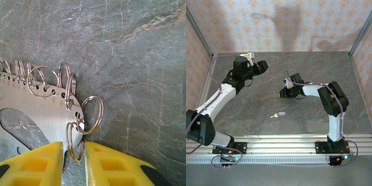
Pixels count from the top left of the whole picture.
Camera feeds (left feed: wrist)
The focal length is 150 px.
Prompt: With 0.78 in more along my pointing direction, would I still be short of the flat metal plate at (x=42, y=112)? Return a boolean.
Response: True

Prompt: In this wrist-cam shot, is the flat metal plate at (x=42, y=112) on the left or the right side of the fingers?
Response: Left.

